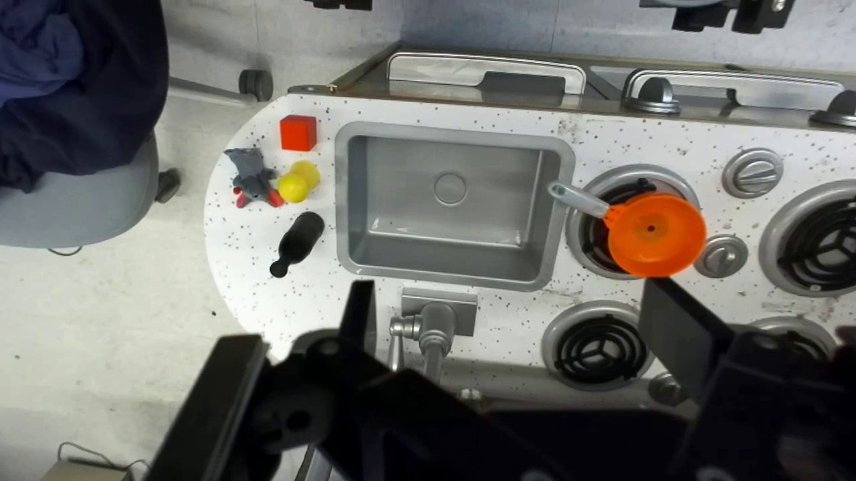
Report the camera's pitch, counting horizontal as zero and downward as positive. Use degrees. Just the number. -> 63
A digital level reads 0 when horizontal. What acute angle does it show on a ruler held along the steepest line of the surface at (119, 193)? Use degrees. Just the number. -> 24
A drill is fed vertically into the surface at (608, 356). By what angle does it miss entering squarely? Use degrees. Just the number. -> 4
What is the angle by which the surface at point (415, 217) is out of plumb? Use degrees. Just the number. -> 88
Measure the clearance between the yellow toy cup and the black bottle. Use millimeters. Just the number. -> 28
